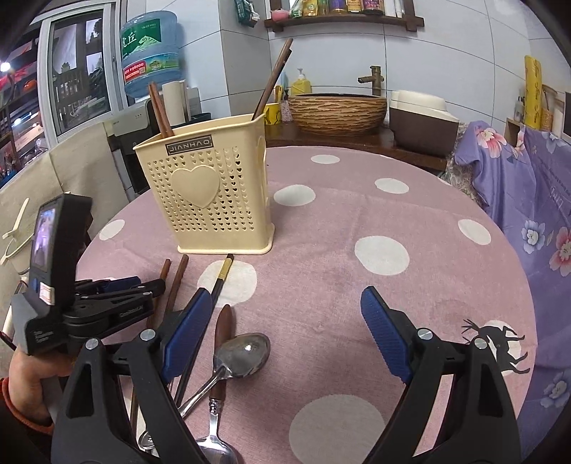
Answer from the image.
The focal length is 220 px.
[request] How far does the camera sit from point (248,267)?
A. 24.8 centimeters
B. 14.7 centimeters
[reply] A
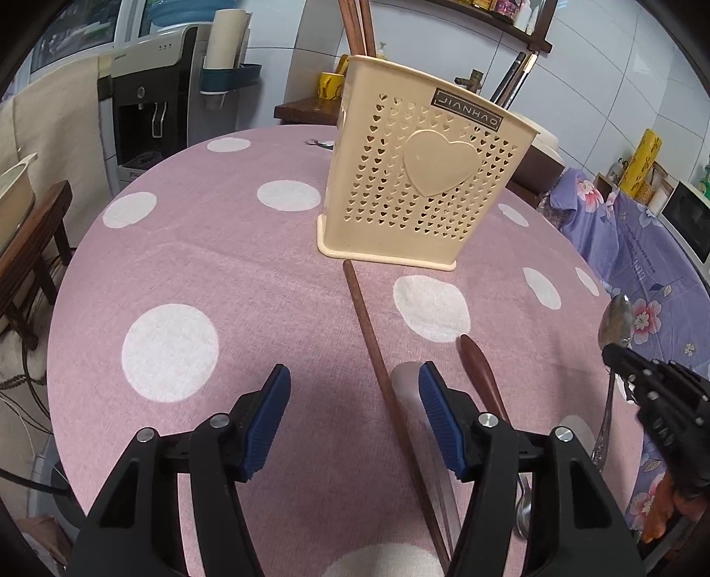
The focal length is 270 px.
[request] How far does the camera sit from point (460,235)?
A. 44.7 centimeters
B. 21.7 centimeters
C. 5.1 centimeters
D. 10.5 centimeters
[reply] B
